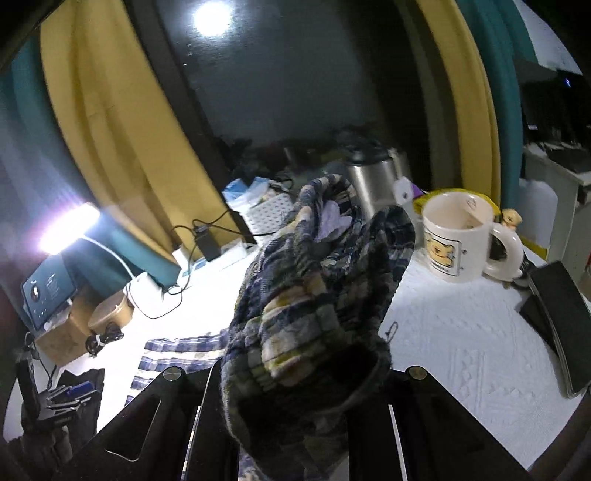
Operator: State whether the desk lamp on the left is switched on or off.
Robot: The desk lamp is switched on.
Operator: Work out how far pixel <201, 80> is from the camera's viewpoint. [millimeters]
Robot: 364 millimetres
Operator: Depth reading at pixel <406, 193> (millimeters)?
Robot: 249 millimetres
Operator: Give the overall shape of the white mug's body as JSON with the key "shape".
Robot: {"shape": "cylinder"}
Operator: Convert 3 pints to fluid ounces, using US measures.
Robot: 48 US fluid ounces
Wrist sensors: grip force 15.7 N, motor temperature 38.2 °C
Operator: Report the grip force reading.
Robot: The grip force is 15.7 N.
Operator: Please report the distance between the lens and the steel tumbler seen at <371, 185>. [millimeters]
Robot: 266 millimetres
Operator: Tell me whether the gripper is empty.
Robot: No, the gripper is holding a piece of checked cloth.
